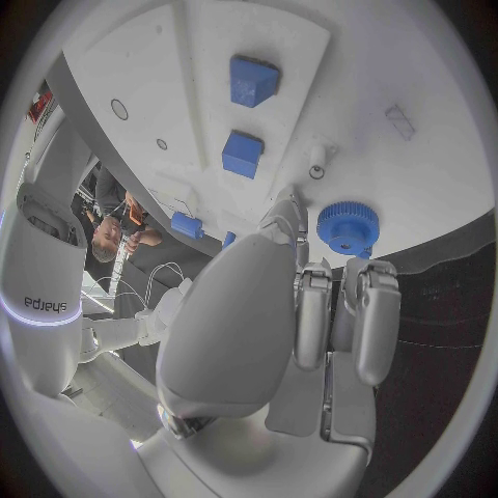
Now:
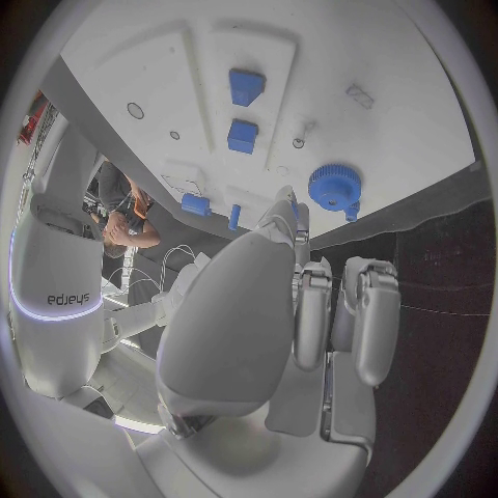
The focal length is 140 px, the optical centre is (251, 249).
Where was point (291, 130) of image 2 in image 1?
[306, 153]
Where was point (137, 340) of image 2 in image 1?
[119, 352]
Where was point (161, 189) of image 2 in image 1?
[152, 201]
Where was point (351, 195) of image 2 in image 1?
[367, 239]
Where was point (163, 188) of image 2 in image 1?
[154, 201]
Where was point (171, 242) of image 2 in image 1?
[160, 258]
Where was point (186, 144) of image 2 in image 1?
[174, 157]
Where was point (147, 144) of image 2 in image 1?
[134, 151]
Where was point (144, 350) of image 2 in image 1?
[126, 361]
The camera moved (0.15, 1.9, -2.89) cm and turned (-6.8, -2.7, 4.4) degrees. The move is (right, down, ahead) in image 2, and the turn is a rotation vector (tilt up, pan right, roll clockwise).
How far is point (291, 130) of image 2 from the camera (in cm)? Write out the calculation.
In image 1: (306, 153)
Lens distortion: too large to triangulate
Depth by eye ≈ 10.1 cm
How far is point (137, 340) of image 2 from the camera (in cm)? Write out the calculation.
In image 1: (119, 352)
Lens distortion: too large to triangulate
Depth by eye ≈ 107.5 cm
